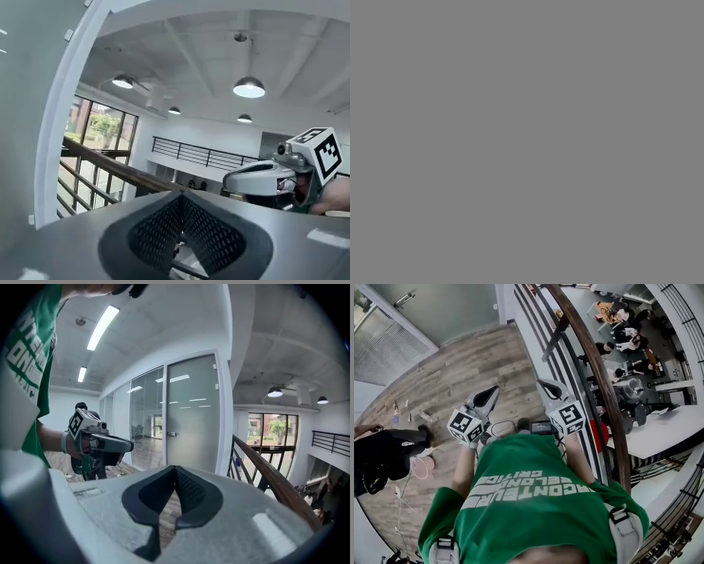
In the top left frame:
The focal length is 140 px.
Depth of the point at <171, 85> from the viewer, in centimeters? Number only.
506.2
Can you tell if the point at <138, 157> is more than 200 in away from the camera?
yes
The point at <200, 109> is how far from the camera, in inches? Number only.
247.4
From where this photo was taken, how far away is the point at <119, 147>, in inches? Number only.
249.2
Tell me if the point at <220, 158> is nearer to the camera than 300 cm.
no
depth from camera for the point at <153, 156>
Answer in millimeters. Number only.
7601
